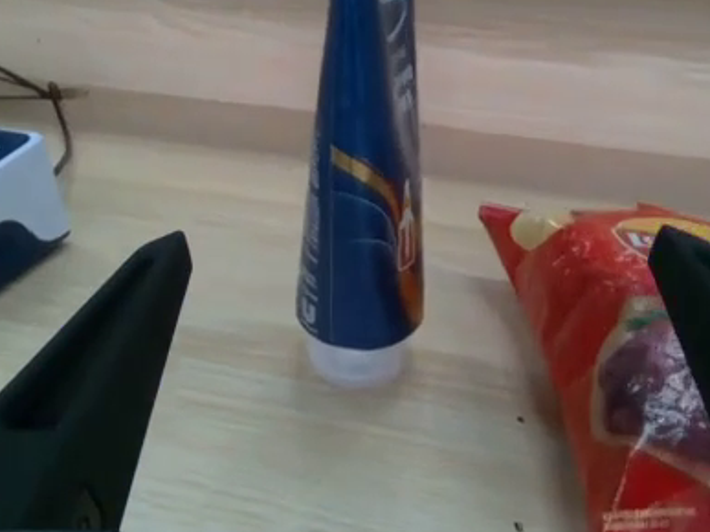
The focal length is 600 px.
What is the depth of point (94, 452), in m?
0.081
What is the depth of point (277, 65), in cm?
61.6
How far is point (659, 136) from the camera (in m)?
0.559
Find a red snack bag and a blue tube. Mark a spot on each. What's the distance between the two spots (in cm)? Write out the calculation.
Red snack bag: at (666, 514), depth ≈ 19.4 cm
Blue tube: at (360, 272), depth ≈ 23.5 cm
Difference in the image plane ≈ 12.9 cm
Depth difference = 23.5 - 19.4 = 4.1 cm
Straight-line distance = √(difference in the image plane² + depth difference²) = √(12.9² + 4.1²) = 13.5 cm
